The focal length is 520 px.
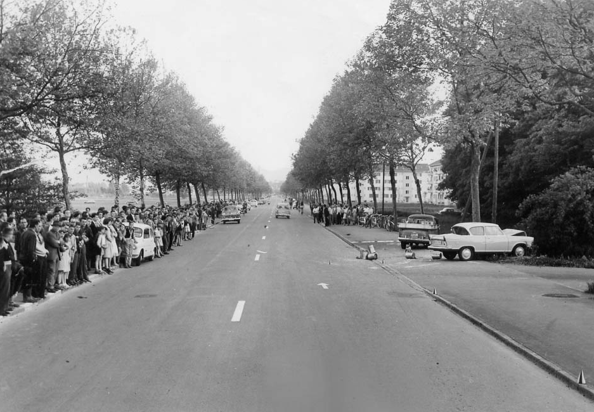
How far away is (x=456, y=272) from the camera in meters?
17.7

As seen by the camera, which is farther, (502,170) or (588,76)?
(502,170)

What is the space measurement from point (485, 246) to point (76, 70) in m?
16.7

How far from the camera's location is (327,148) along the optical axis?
49949mm

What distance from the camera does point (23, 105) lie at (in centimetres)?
1523

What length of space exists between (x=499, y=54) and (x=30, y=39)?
1251 centimetres

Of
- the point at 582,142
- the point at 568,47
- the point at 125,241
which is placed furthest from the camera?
the point at 582,142

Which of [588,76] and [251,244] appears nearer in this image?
[588,76]

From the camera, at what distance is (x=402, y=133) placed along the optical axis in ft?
96.6

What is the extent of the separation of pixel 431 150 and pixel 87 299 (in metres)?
23.4

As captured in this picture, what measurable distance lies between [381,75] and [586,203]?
464 inches

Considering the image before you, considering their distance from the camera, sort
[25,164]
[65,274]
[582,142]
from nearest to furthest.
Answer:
[65,274] → [25,164] → [582,142]

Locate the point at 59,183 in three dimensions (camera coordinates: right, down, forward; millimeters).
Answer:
(-12580, -1195, 27766)

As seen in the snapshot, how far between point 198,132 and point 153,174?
5.53 metres

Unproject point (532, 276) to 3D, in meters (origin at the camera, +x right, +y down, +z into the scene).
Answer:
(7.46, 2.24, 16.49)

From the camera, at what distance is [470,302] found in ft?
39.8

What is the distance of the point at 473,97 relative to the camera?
81.7ft

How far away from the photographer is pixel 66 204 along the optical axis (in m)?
25.7

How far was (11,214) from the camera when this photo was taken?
15.8m

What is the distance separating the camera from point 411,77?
25.2m

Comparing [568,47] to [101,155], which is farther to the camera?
[101,155]

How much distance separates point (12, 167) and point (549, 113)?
28074 mm

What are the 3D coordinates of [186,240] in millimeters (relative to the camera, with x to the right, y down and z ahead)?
(-6983, 2188, 33117)
